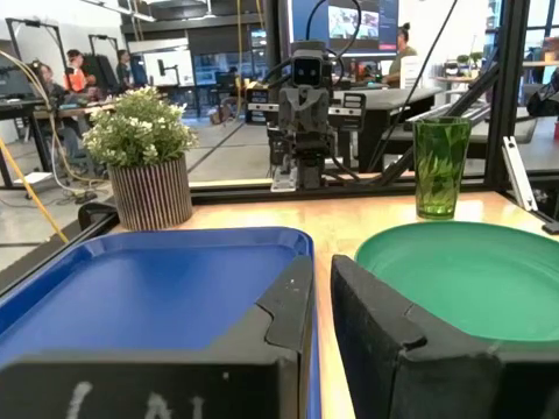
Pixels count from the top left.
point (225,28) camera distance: 5.20m
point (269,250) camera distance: 0.55m
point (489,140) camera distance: 0.71m
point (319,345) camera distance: 0.35m
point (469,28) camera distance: 4.24m
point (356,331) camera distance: 0.08m
